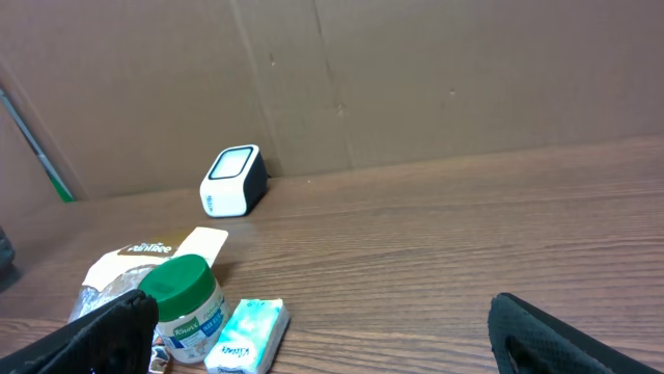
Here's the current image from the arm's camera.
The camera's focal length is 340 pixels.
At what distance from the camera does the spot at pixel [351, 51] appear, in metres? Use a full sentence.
Along the camera's viewing axis, the spot at pixel [351, 51] is 0.559 m out.
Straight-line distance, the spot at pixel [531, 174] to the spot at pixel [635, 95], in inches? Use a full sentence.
Measured point to point, the spot at pixel [531, 174] and the spot at pixel [635, 95] are 7.6 in apart.
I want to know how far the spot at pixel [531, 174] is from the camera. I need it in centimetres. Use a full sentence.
In camera coordinates, the spot at pixel [531, 174] has a depth of 48.5 cm.
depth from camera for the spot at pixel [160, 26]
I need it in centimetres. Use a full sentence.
The depth of the spot at pixel [160, 26] is 62.6 cm.
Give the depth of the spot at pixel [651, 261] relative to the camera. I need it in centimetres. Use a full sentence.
The spot at pixel [651, 261] has a depth from the camera of 30.4 cm.
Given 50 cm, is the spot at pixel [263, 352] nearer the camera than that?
yep
